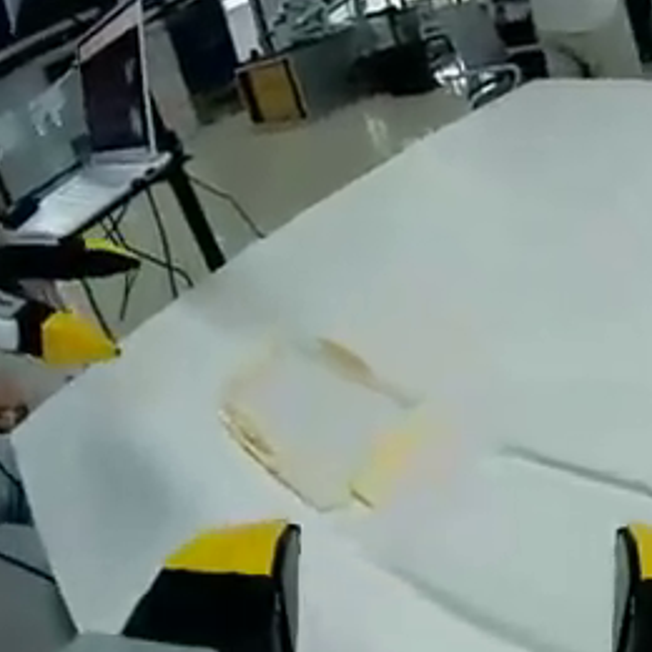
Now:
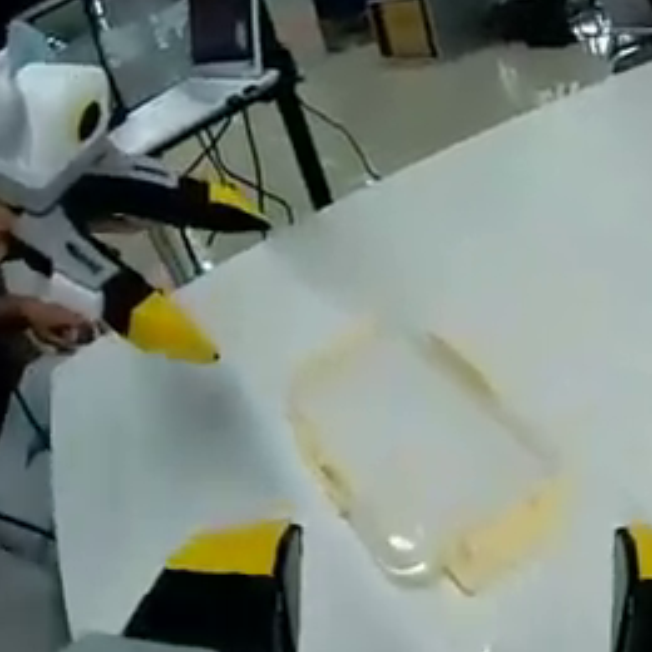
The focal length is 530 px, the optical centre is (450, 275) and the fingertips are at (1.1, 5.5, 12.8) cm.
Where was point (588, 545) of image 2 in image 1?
[473, 478]
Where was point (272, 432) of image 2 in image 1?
[211, 436]
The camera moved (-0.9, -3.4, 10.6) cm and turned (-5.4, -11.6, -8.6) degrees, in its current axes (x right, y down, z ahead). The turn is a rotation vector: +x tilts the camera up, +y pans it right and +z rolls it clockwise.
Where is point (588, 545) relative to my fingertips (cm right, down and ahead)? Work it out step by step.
Match in image 1: (473, 478)
Lens distortion: too large to triangulate
Estimated depth ≈ 22.0 cm
Right of the camera ≈ 6.5 cm
Down from the camera ≈ 12.7 cm
From the fingertips = (right, down, depth) - fingertips = (6.5, 12.7, 22.0) - (1.1, 5.5, 12.8) = (5.4, 7.2, 9.2) cm
Between the fingers? no
